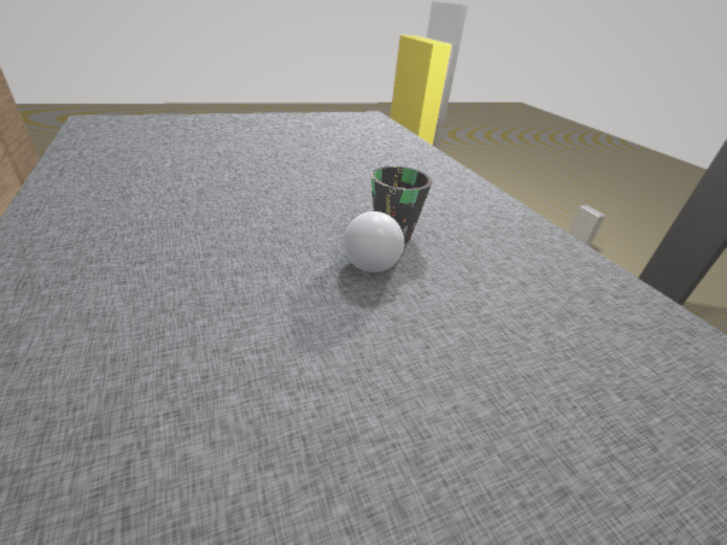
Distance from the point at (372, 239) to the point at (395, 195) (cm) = 6
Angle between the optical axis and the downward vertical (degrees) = 54
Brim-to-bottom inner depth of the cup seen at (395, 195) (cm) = 7
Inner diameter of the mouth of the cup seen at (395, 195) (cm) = 5
